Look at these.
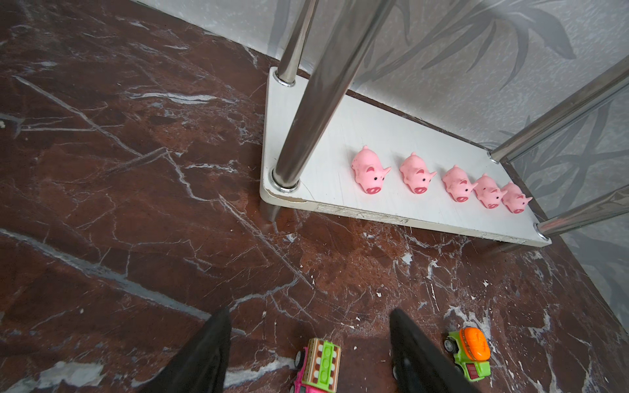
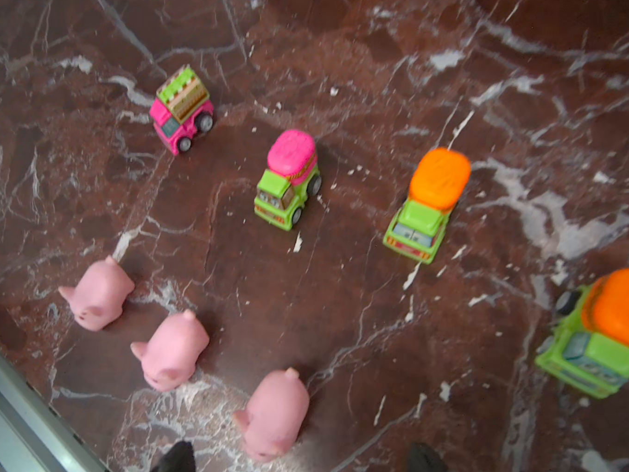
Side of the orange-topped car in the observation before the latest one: right.
